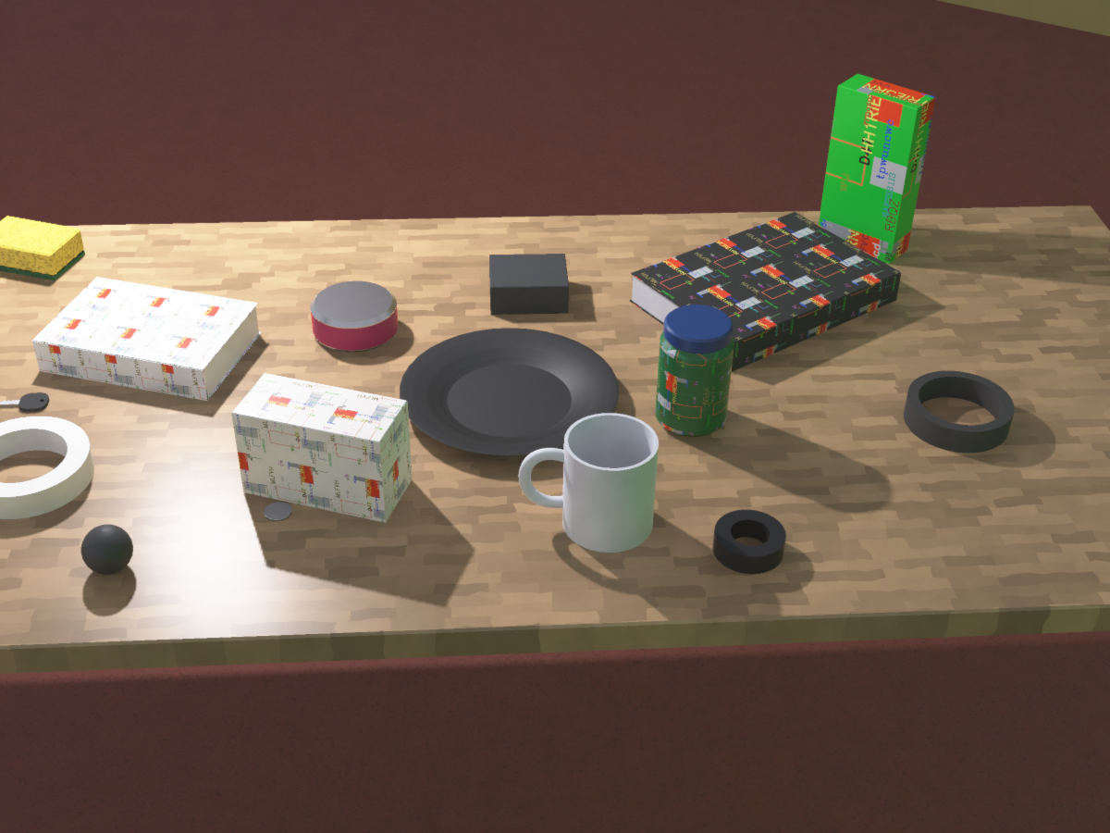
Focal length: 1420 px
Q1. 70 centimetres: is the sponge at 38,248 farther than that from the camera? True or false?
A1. True.

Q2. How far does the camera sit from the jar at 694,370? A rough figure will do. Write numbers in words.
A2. One hundred twenty-four centimetres.

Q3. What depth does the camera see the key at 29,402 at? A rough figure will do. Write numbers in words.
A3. One hundred thirty-two centimetres.

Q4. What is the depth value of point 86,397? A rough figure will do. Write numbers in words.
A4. One hundred thirty-three centimetres.

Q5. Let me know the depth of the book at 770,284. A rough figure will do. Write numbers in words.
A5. One hundred forty-four centimetres.

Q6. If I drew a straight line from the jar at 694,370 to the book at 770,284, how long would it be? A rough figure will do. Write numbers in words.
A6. Twenty-four centimetres.

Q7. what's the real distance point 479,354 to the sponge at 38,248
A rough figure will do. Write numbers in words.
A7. Forty-nine centimetres.

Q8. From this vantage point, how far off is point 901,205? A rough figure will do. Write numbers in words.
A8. One hundred fifty-one centimetres.

